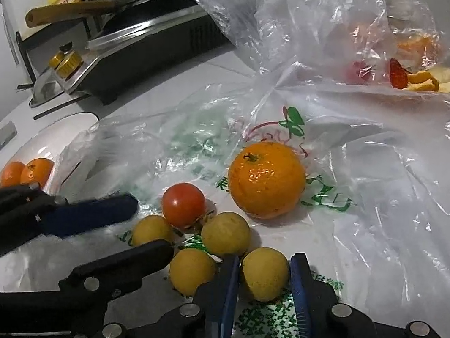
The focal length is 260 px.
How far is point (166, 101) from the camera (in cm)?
28.6
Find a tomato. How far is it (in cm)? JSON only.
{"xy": [184, 203], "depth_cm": 14.6}
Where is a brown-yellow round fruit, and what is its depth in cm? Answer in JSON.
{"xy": [263, 266], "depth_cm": 11.5}
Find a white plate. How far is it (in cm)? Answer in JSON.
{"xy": [50, 141], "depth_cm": 23.8}
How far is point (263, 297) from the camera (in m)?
0.115
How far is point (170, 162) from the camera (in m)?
0.195
